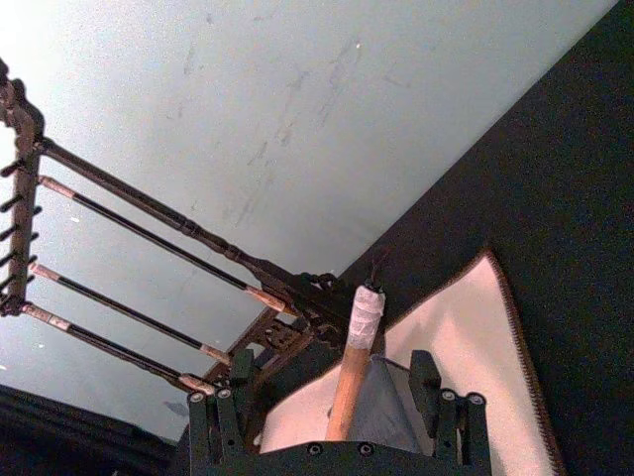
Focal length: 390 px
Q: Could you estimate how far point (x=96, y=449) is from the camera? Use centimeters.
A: Looks like 96.5 cm.
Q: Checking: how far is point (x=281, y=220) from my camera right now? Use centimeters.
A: Depth: 50.9 cm.
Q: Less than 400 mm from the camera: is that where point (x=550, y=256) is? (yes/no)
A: Yes
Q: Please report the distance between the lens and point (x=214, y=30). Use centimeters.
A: Roughly 36.8 cm from the viewpoint.
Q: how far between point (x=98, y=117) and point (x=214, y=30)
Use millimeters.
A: I'd say 182 mm.
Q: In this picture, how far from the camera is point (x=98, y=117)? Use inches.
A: Around 17.6 in.
